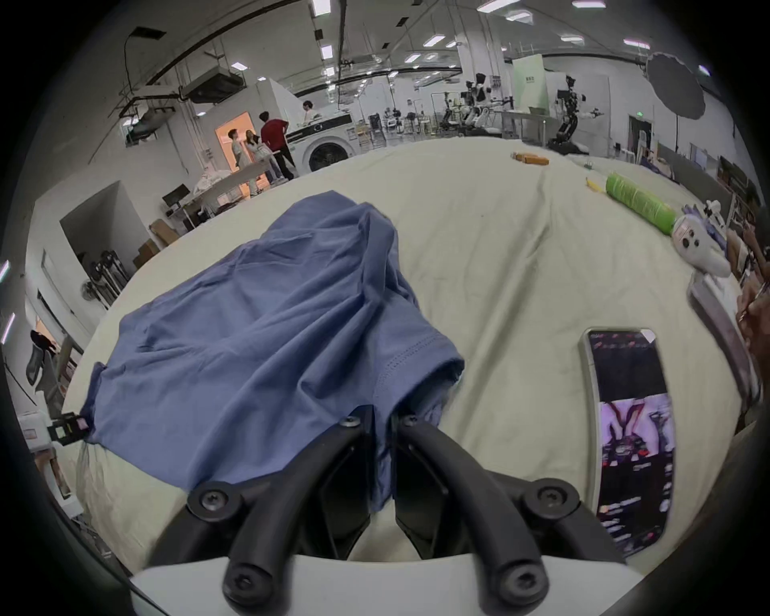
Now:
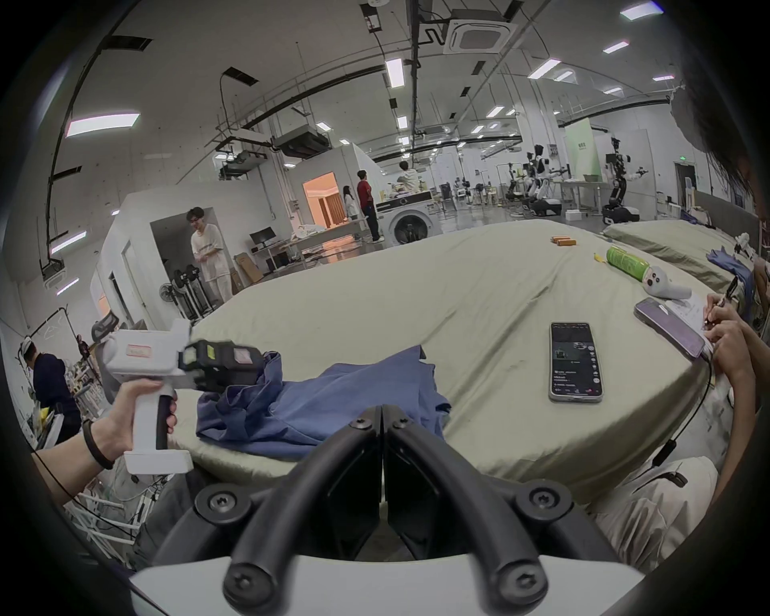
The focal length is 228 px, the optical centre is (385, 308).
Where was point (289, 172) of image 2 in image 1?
[200, 120]
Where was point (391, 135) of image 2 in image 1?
[315, 68]
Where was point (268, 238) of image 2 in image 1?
[182, 197]
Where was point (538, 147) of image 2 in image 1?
[479, 75]
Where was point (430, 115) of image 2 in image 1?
[359, 45]
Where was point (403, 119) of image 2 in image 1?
[328, 49]
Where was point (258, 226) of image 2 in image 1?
[170, 186]
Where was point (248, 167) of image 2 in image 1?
[156, 125]
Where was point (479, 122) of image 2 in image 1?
[415, 51]
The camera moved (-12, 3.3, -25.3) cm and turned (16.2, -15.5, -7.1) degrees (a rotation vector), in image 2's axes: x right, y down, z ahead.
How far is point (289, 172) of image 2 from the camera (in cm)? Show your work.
In image 1: (200, 120)
Lens distortion: too large to triangulate
Depth by eye ≈ 634.8 cm
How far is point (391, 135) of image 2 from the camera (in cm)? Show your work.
In image 1: (315, 68)
Lens distortion: too large to triangulate
Depth by eye ≈ 691.9 cm
